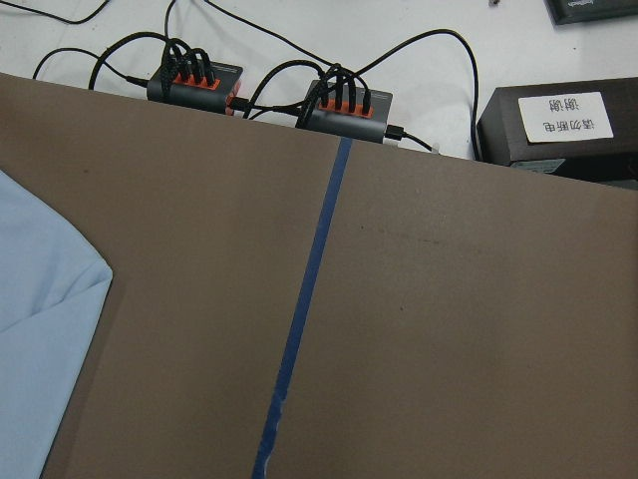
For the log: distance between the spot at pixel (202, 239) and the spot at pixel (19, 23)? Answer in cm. Approximately 46 cm.
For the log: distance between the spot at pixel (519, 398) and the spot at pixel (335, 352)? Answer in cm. Approximately 14 cm.
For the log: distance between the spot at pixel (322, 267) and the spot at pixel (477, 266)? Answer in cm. Approximately 12 cm.
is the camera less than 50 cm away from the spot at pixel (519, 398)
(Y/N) Y.
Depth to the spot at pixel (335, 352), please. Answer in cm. Around 35 cm.
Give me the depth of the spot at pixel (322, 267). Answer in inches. I'd say 15 in.
